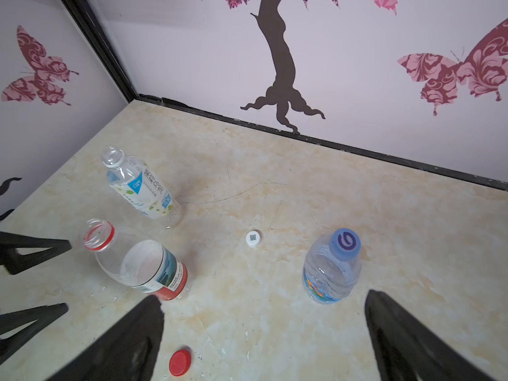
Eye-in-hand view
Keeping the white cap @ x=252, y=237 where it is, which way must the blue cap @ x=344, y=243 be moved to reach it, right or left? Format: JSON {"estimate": "left"}
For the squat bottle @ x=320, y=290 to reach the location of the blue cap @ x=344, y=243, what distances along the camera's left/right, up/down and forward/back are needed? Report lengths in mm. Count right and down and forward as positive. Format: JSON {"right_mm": 5, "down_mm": -86, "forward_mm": -82}
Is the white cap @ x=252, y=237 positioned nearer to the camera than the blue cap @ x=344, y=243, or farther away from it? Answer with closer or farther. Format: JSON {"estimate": "farther"}
